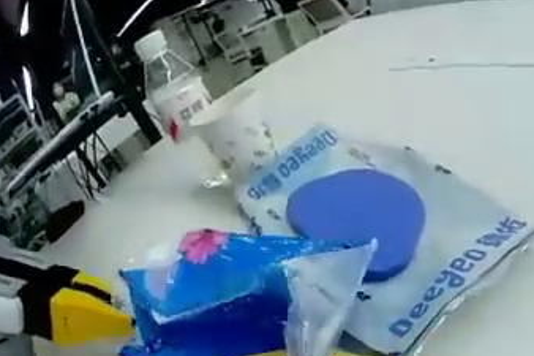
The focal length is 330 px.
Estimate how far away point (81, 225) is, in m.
0.473
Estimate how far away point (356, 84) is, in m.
0.449
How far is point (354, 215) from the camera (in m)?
0.206
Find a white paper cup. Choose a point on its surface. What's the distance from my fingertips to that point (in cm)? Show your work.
Where the fingertips would meet: pixel (330, 341), depth: about 12.8 cm
White paper cup: pixel (233, 128), depth: about 26.9 cm
Ahead = object depth - fingertip depth = 26.9 - 12.8 = 14.1 cm
Right of the fingertips: about -6.9 cm
Down from the fingertips: about -11.9 cm
Straight-line distance = sqrt(ahead^2 + right^2 + down^2) = sqrt(14.1^2 + (-6.9)^2 + (-11.9)^2) = 19.7 cm
